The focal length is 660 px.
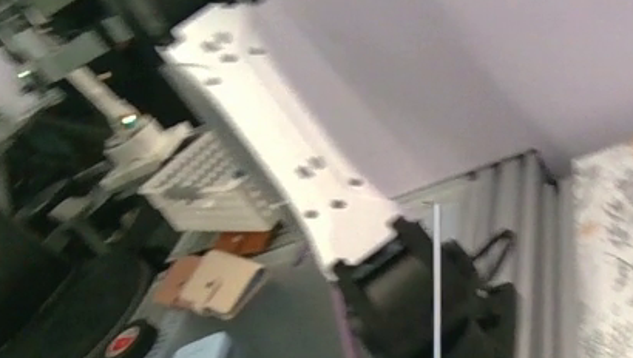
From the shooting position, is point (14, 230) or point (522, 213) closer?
point (522, 213)

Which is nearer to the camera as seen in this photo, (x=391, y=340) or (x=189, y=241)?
(x=391, y=340)

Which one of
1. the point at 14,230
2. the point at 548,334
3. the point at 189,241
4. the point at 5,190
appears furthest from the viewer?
the point at 5,190

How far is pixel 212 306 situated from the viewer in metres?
0.791

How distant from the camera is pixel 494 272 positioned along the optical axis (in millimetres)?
578

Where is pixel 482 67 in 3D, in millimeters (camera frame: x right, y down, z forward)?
(167, -112, 664)

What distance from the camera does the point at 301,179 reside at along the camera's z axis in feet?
1.391

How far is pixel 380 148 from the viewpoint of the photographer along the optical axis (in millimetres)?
758

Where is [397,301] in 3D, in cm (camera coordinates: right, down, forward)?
(4.9, 7.4, 39.5)

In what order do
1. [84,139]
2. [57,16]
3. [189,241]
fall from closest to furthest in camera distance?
[57,16] → [189,241] → [84,139]

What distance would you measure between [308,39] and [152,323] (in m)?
0.427

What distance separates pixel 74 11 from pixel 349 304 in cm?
59.5

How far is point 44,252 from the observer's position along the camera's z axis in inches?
94.25

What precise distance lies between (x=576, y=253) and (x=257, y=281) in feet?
1.327

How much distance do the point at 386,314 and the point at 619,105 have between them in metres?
0.392

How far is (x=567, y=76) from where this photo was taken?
64.2 cm

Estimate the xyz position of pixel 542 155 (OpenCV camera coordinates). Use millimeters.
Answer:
(245, -27, 699)

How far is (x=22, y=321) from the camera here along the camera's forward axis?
224.9 cm

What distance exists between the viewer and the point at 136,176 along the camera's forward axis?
1.396m

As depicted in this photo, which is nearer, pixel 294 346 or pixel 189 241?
pixel 294 346

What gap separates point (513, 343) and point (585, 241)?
0.387ft

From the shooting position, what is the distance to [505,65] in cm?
65.5

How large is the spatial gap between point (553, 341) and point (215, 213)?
55.7 cm
